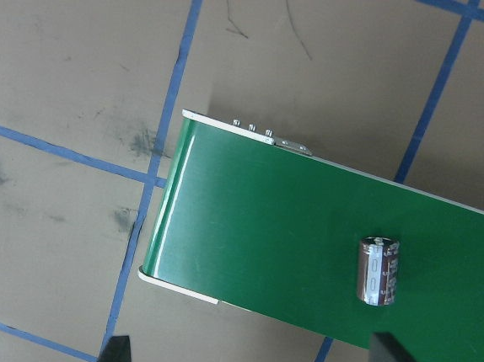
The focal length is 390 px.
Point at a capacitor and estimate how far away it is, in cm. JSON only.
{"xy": [378, 254], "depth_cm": 32.1}
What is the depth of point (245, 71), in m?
0.383
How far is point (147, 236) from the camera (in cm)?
43.3
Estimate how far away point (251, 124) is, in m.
0.368
